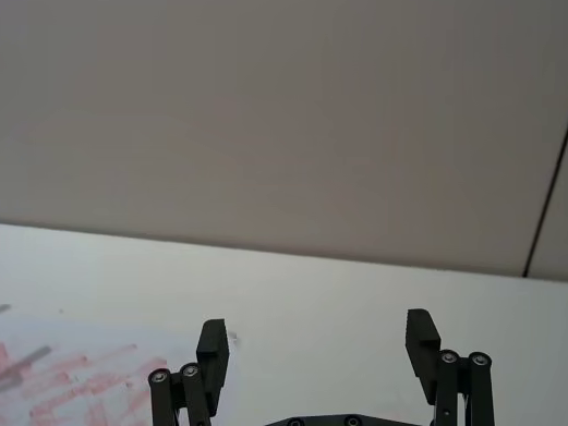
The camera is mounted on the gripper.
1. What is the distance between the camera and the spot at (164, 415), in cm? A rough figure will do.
~14 cm
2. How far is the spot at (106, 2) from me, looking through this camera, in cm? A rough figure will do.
~40 cm
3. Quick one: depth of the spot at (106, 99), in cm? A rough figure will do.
~45 cm
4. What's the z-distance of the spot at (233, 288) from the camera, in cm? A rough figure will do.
~44 cm
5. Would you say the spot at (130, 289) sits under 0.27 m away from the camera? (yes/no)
No
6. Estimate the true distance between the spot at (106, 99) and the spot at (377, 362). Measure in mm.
~371 mm
